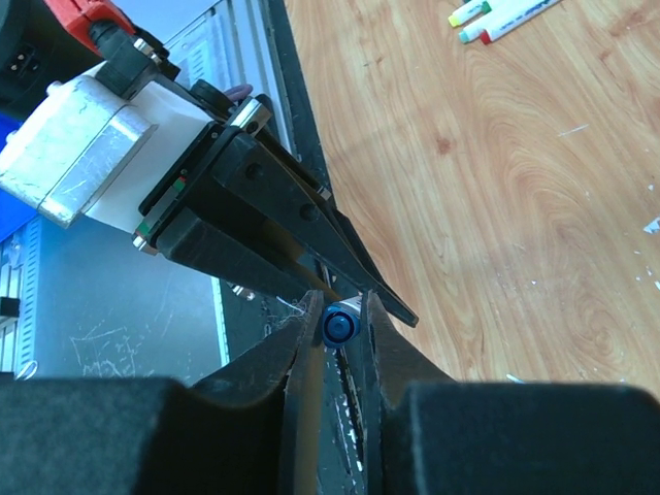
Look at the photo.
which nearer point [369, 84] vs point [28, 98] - Point [28, 98]
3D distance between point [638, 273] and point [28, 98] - 35.3 cm
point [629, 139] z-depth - 30.5 cm
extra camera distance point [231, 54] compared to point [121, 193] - 40.3 cm
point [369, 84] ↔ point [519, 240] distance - 22.6 cm
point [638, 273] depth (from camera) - 28.1 cm
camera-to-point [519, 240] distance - 33.0 cm
